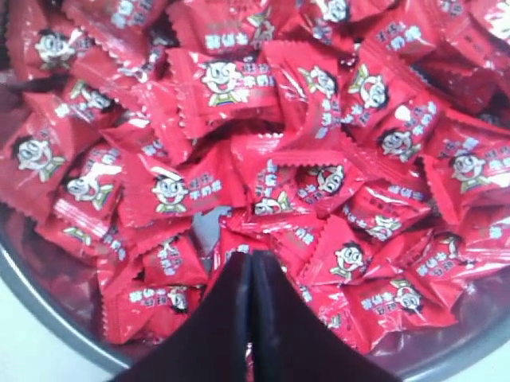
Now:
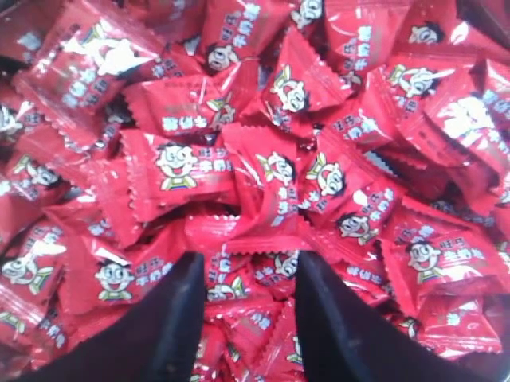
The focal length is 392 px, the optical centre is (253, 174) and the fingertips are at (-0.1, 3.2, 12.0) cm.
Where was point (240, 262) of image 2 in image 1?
[285, 177]
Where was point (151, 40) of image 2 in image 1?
out of view
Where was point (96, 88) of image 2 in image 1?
[142, 6]
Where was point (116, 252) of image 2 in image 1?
[170, 168]
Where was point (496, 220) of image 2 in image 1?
out of view
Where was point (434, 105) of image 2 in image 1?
[481, 6]
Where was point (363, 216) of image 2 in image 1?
[406, 131]
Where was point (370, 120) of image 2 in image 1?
[413, 28]
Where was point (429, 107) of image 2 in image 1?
[475, 9]
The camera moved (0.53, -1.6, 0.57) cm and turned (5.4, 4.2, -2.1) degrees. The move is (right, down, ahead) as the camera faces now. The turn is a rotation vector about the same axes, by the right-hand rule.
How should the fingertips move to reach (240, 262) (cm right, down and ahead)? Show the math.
Match in image 1: (285, 177)
Lens distortion: small
Without the rotation = (285, 177) rotated by (-5.4, -4.2, 2.1) degrees = (255, 215)
Disparity in y = 215 - 262 = -47 px
Pixels from centre = 215 - 174 = 41 px
Depth = (focal length * move down - pixels from centre * move ahead) / disparity = (392 * (-1.6) - 41 * 0.57) / (-47) = (-627.2 - 23.37) / (-47) = -650.57 / (-47) = 13.8 cm
Right of the camera = (x - centre x) * depth / focal length = (240 - 253) * 13.8 / 392 = -0.5 cm
Down from the camera = (y - centre y) * depth / focal length = (262 - 174) * 13.8 / 392 = 3.1 cm
From the fingertips = (right, down, depth) - fingertips = (-0.5, 3.1, 13.8) - (-0.1, 3.2, 12.0) = (-0.4, -0.1, 1.8) cm
Between the fingers? no
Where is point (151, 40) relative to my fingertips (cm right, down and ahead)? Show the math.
Match in image 1: out of view, so can't triangulate
Depth by eye ≈ 11.8 cm
Right of the camera = (x - centre x) * depth / focal length = (151 - 253) * 11.8 / 392 = -3.1 cm
Down from the camera = (y - centre y) * depth / focal length = (40 - 174) * 11.8 / 392 = -4.0 cm
From the fingertips = (right, down, depth) - fingertips = (-3.1, -4.0, 11.8) - (-0.1, 3.2, 12.0) = (-3.0, -7.2, -0.2) cm
Between the fingers? no
